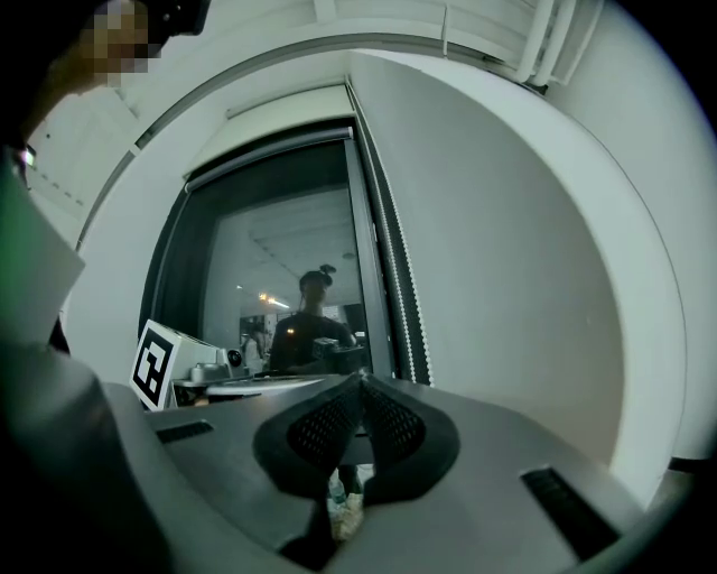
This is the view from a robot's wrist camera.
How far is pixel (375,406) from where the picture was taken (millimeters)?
The depth is 91 millimeters.
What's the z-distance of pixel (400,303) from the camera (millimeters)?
Estimated at 258 millimeters.
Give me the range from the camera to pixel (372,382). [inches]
3.8 inches.
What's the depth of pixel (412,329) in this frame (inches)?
Pixel (412,329) sits about 9.7 inches away.
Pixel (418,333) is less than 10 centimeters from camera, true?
nope
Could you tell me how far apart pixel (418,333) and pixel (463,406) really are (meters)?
That's roughly 0.193 meters.
